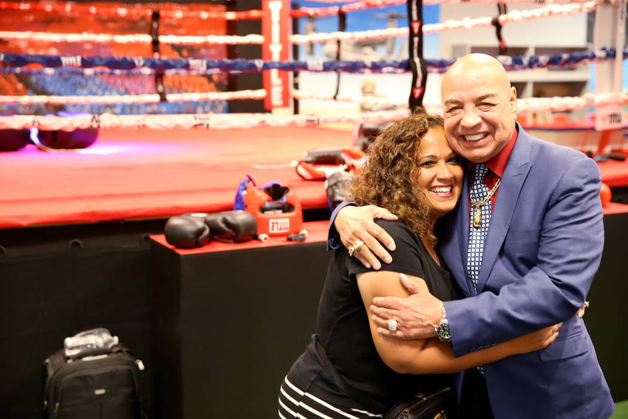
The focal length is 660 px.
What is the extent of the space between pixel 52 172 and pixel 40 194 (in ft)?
2.77

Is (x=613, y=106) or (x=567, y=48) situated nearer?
(x=613, y=106)

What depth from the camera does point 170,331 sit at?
93.9 inches

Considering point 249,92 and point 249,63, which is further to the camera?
point 249,92

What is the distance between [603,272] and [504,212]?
5.20ft

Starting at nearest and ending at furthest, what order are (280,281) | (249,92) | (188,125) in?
(280,281)
(188,125)
(249,92)

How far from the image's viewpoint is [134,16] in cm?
753

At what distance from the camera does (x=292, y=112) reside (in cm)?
745

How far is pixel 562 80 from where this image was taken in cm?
842

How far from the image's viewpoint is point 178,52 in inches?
305

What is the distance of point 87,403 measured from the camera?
90.3 inches

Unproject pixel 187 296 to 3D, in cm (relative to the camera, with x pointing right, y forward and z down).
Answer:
(-43, 226, 30)

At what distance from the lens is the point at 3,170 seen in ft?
12.4

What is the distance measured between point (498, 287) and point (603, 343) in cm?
173

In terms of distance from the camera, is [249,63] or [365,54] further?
[365,54]

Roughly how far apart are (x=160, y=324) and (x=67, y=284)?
0.39m

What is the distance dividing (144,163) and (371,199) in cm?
289

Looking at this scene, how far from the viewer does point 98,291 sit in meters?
2.58

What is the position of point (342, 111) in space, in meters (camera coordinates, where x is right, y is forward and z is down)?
(0.40, 9.21, -1.36)

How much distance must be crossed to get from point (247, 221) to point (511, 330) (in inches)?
48.1

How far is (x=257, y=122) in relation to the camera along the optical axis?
311cm

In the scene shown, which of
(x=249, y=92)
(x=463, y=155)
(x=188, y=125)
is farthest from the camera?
(x=249, y=92)

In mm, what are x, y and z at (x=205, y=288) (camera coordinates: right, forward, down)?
(-375, 2279, 271)
